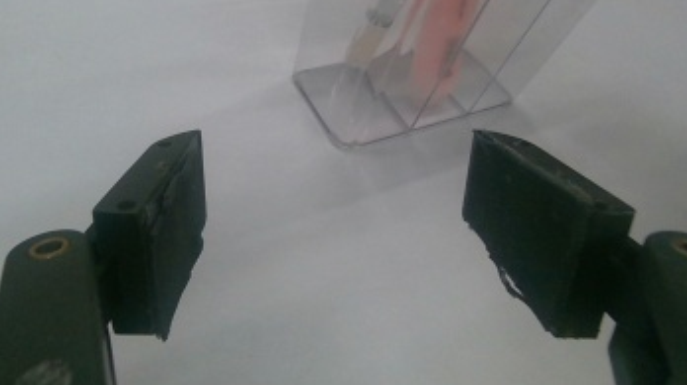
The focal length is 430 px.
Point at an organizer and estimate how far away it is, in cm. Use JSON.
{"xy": [462, 40], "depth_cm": 17.7}
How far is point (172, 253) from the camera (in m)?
0.081
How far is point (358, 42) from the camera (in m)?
0.176
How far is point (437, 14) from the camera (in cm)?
15.6
